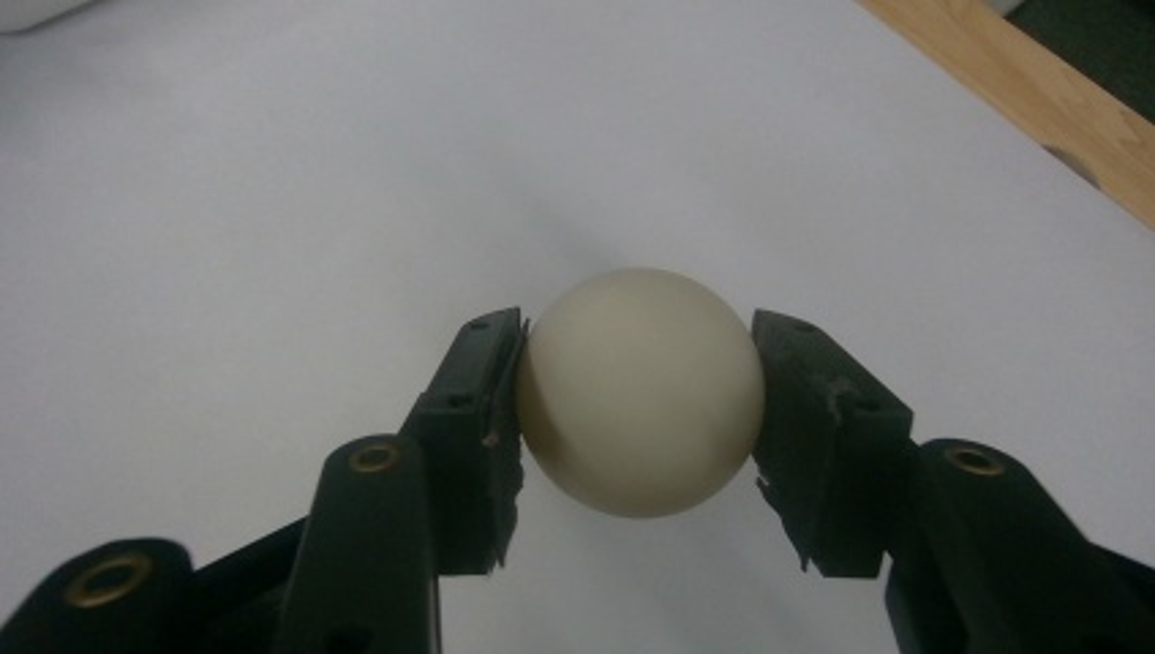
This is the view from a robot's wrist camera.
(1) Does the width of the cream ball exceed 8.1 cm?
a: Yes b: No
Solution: b
